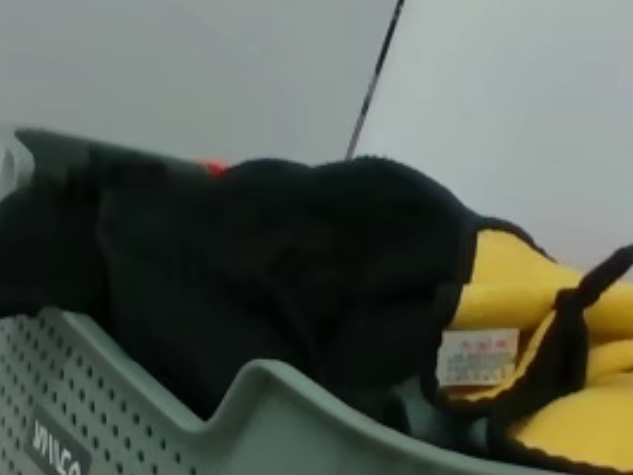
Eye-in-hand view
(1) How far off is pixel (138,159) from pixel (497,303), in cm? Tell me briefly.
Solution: The vector from pixel (497,303) to pixel (138,159) has a length of 20.7 centimetres.
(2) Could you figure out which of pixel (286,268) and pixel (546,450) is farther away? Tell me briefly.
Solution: Given pixel (286,268) and pixel (546,450), the farther one from the lens is pixel (286,268).
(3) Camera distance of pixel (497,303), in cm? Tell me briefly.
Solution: Looking through the camera, pixel (497,303) is about 52.2 centimetres away.
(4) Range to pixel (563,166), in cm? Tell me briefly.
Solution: Pixel (563,166) sits 79.4 centimetres from the camera.
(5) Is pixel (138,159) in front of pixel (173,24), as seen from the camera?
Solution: Yes
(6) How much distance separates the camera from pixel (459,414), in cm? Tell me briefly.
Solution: From where the picture was taken, pixel (459,414) is about 52.1 centimetres away.
